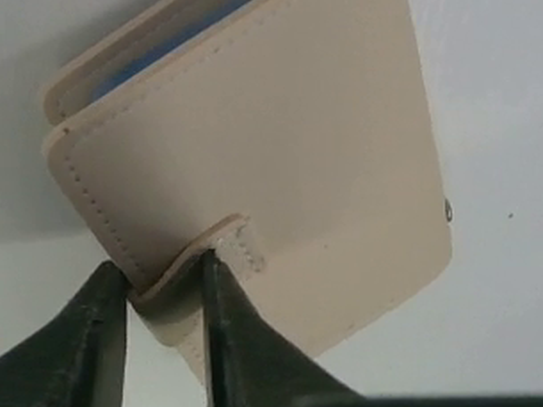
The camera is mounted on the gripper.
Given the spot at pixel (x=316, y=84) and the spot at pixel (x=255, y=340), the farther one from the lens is the spot at pixel (x=316, y=84).
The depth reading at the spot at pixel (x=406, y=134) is 16.0 centimetres.
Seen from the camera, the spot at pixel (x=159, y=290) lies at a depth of 14.3 centimetres.
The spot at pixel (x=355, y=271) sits 17.5 centimetres from the camera.
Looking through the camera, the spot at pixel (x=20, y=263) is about 15.3 centimetres away.
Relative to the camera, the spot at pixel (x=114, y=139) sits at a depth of 12.4 centimetres.
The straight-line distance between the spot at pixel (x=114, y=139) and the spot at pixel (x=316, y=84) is 4.1 centimetres.
